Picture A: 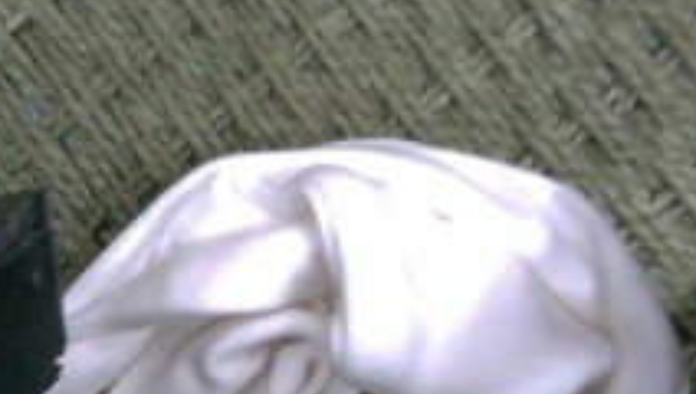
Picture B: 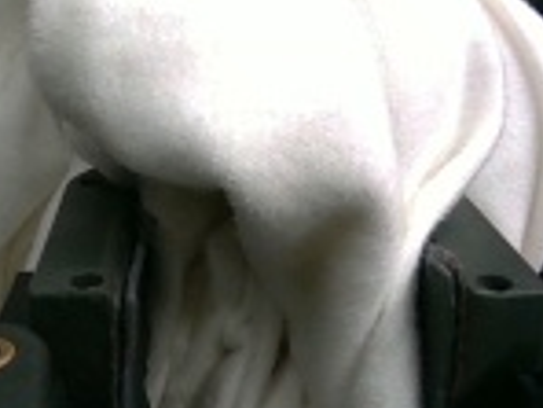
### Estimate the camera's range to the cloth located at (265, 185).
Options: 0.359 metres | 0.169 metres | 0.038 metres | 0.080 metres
0.080 metres

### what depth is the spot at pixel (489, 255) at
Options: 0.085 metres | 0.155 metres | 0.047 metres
0.085 metres

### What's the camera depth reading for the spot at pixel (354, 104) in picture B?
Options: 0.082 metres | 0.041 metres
0.082 metres

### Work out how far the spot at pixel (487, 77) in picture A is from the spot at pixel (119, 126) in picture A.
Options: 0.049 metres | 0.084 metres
0.084 metres

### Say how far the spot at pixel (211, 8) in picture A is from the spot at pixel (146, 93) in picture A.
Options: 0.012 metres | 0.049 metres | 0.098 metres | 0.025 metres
0.025 metres

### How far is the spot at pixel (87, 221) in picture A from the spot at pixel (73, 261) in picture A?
0.010 metres

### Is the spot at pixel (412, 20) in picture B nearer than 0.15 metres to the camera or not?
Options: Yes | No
Yes

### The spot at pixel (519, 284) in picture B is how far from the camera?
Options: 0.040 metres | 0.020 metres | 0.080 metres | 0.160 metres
0.080 metres

